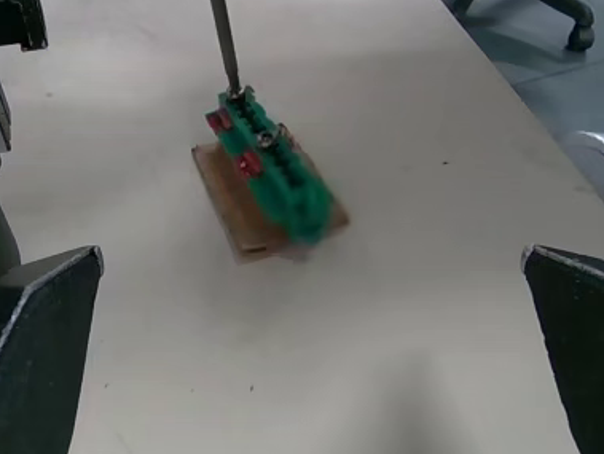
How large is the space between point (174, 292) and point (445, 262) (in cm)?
6.5

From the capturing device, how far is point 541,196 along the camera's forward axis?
0.171 metres

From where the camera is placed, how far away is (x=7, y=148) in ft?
0.295

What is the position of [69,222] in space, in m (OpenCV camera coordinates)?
(-0.058, -0.001, 0.154)

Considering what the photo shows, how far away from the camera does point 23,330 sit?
2.86 inches

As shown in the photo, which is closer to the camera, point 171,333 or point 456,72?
point 171,333

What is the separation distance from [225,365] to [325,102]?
0.302ft

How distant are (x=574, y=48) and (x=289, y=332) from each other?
158.1 cm

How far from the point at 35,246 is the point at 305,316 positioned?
0.220 ft

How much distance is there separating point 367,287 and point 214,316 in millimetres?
36

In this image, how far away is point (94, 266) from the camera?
104 millimetres

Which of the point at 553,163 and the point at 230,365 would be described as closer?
the point at 230,365

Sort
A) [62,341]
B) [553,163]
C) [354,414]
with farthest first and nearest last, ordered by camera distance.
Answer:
[553,163] > [354,414] > [62,341]

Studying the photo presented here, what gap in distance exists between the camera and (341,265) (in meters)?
0.151

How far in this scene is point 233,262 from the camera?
150 millimetres

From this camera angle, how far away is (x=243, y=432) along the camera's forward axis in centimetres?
12.3

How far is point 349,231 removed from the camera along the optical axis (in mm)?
158

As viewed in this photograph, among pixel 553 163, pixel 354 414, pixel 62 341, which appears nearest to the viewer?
pixel 62 341

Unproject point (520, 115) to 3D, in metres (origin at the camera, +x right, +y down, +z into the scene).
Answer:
(0.065, -0.033, 0.192)

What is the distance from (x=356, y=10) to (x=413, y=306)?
0.125 metres

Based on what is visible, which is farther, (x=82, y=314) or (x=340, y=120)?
(x=340, y=120)

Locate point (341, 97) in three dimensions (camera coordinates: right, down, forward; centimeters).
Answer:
(1.2, -3.9, 19.2)

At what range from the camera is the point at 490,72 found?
0.674 feet
